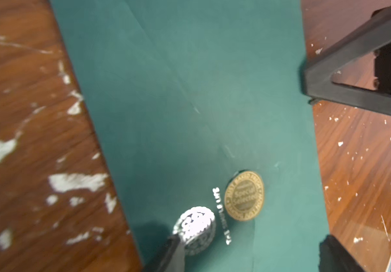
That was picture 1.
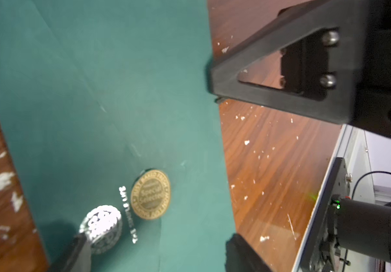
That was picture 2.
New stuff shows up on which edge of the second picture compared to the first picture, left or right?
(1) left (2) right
(2)

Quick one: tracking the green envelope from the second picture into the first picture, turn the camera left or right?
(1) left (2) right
(2)

